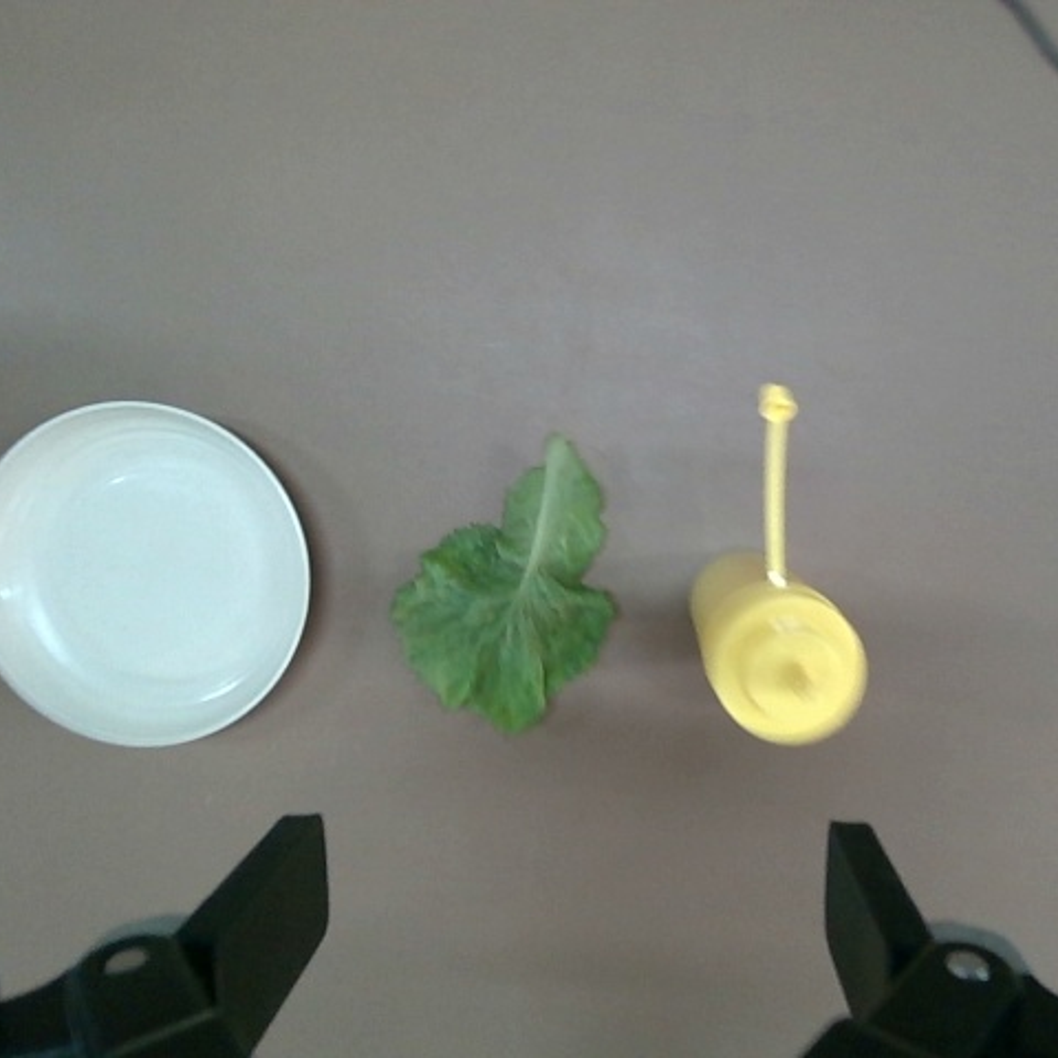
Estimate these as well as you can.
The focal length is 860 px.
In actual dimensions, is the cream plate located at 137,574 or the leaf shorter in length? The leaf
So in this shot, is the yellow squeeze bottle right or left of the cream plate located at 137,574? Right
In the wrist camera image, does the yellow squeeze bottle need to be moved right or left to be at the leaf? Left
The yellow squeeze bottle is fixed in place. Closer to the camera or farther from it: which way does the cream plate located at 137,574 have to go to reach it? Closer
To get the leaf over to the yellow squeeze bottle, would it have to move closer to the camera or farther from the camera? Closer
